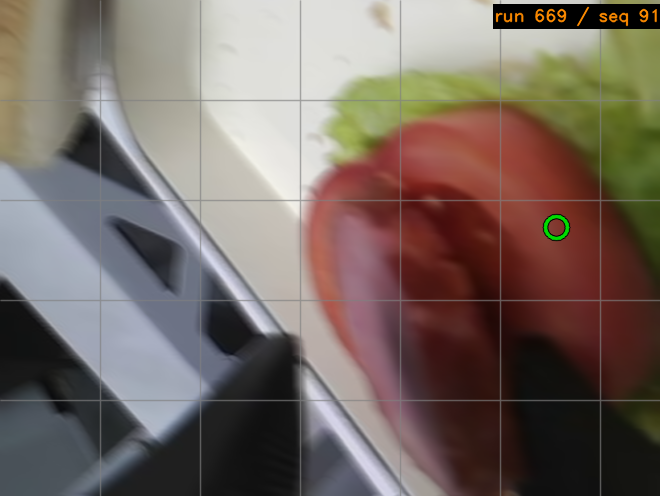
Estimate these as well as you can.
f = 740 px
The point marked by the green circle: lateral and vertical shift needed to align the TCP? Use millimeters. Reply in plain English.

24 mm right and 26 mm up to line up with the point marked by the green circle.

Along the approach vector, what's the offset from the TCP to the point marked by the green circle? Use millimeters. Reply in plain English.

7 mm along the approach axis.

